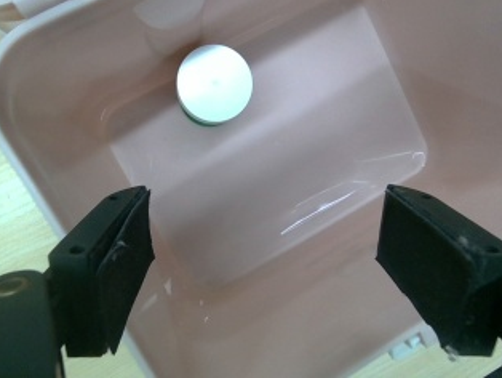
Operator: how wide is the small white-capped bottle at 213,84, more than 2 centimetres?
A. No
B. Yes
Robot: B
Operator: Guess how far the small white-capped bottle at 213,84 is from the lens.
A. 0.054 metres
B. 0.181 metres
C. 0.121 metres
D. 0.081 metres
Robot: B
